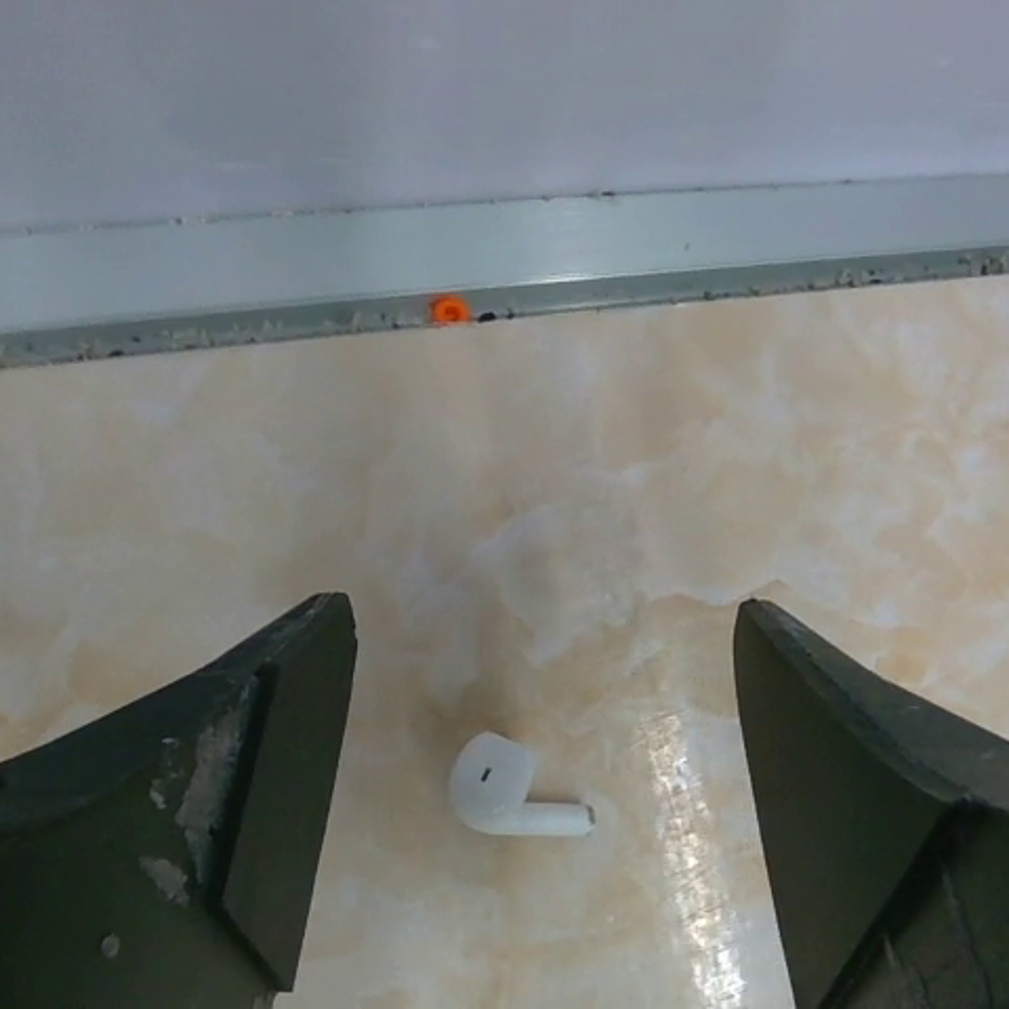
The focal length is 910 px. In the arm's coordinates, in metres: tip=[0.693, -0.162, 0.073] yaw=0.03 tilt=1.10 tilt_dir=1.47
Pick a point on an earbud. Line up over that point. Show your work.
Earbud: at (492, 768)
Going straight down, the gripper lands at: (488, 638)
Gap right in the picture: about 0.002 m
Gap up in the picture: about -0.025 m
Picture right, in the arm's axes = (cos(yaw), sin(yaw)) = (cos(0.03), sin(0.03)) = (1.000, 0.030)
Picture up, in the arm's axes = (-sin(yaw), cos(yaw)) = (-0.030, 1.000)
Move = gap right * picture right + gap up * picture up = 0.002 * (1.000, 0.030) + (-0.025) * (-0.030, 1.000) = (0.003, -0.025) m
Target = tip + move = (0.693, -0.162) + (0.003, -0.025) = (0.696, -0.187) m
Distance to move = sqrt(0.003^2 + (-0.025)^2) = 0.025 m
Lined up already (within 0.02 m)? 0.025 >= 0.02, so no
